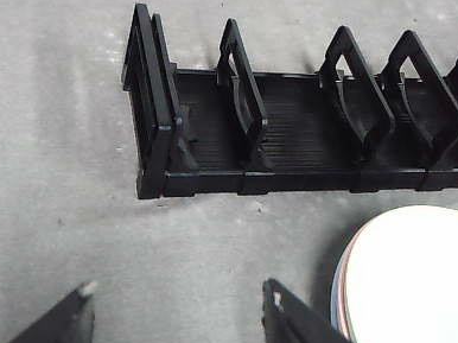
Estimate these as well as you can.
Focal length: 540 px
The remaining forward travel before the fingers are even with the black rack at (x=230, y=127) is 30.7 cm.
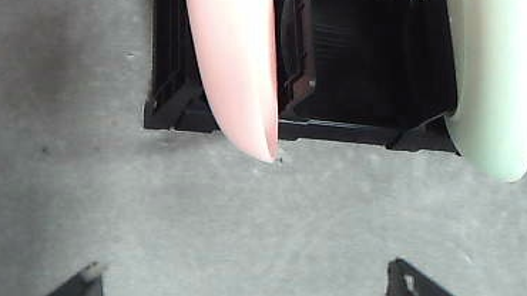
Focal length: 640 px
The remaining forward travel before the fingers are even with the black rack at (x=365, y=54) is 33.7 cm.
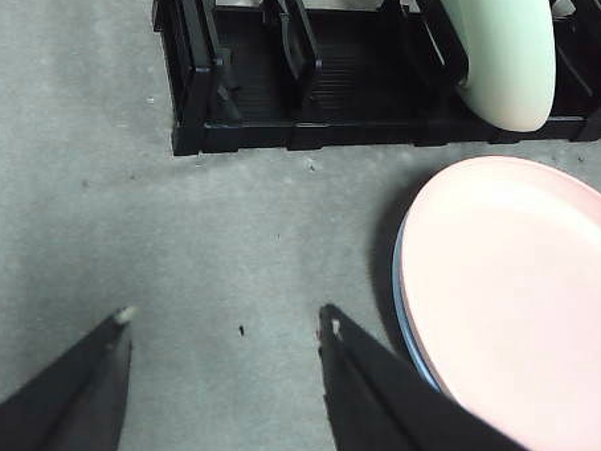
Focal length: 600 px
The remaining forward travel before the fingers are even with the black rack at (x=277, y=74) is 31.1 cm.
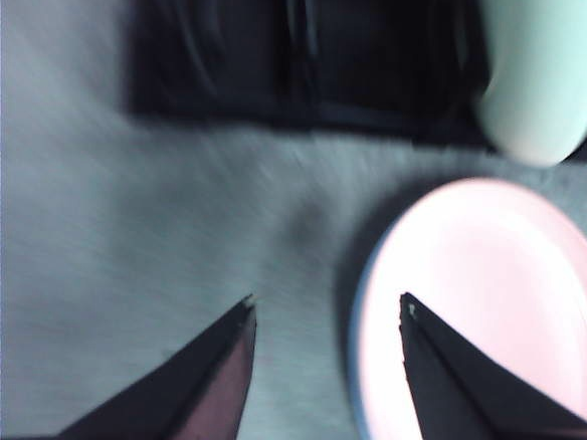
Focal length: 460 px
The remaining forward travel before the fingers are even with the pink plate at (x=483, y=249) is 15.2 cm.
